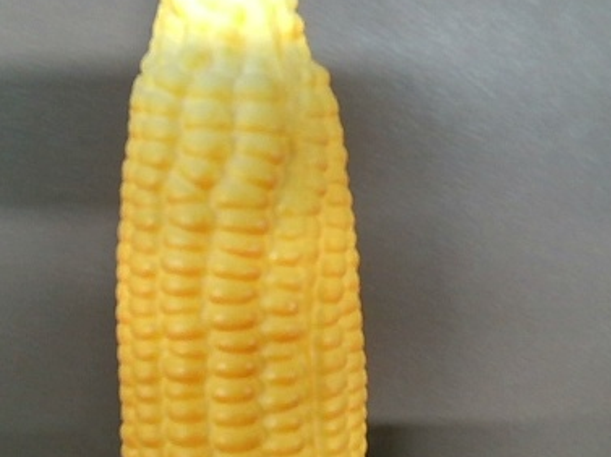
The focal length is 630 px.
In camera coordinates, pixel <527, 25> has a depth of 13.4 centimetres.
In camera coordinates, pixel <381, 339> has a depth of 14.8 centimetres.
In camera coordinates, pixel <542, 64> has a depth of 13.5 centimetres.
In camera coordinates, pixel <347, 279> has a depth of 11.4 centimetres.
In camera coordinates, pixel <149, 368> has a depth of 10.7 centimetres.
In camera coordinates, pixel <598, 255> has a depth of 14.4 centimetres.
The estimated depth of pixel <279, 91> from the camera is 10.4 centimetres.
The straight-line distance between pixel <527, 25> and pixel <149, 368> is 10.3 centimetres.
